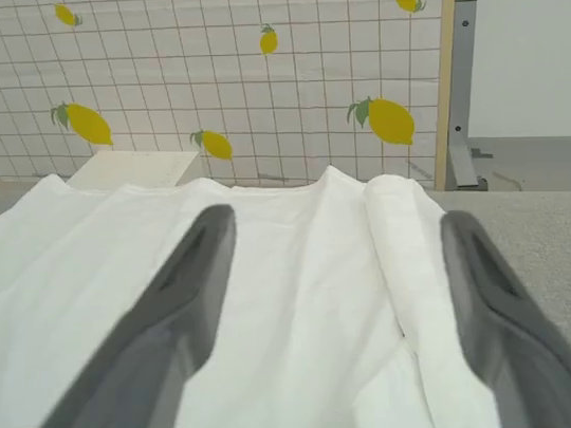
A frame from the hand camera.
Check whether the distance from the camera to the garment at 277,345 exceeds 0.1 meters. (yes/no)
yes
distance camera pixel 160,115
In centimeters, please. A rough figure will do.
100 centimeters
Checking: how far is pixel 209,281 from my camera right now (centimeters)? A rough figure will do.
9 centimeters
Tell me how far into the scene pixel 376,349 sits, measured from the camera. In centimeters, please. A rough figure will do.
29 centimeters
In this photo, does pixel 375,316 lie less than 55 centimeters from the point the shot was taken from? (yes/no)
yes
